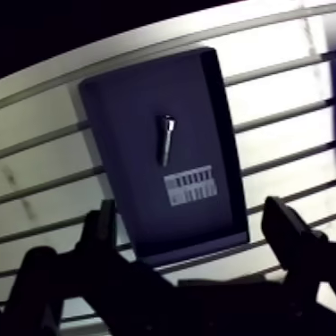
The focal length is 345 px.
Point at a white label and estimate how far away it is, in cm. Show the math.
Location: (189, 188)
Edges: (167, 192), (214, 179)
Apparent span = sqrt((214 - 167)^2 + (192 - 179)^2) = 49 px
Physical span: about 5.1 cm
Distance = focal length * physical span / apparent span = 345 * 5.1 / 49 = 35.9 cm
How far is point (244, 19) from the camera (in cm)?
29.2
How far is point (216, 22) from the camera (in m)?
0.295
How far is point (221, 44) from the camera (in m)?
0.304
